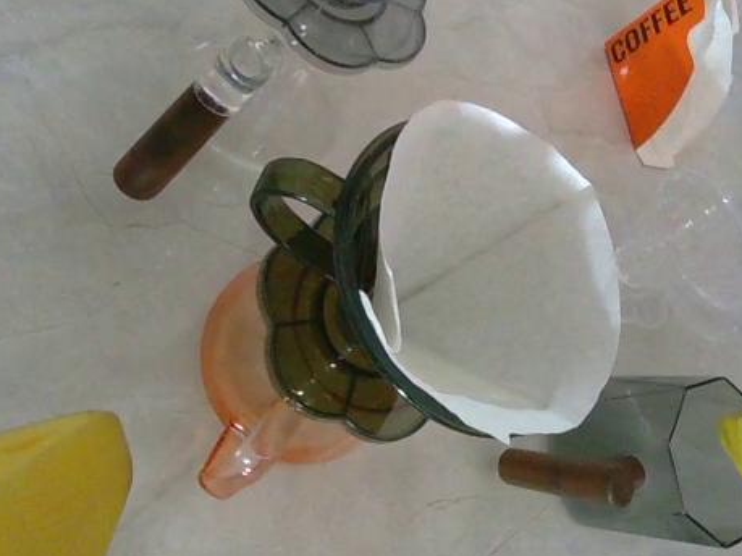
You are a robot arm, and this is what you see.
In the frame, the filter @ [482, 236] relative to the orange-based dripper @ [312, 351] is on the right.
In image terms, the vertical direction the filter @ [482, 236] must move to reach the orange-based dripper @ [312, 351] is down.
